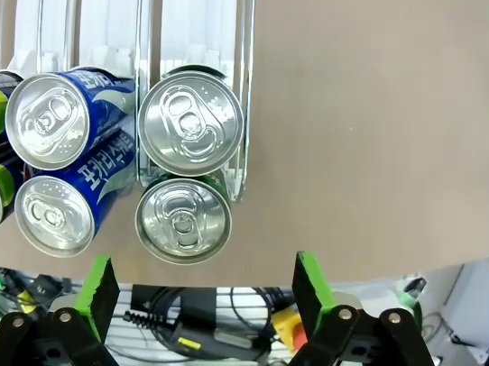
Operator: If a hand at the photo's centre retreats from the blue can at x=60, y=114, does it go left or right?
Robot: right
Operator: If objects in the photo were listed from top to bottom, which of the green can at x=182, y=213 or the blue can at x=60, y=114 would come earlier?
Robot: the blue can
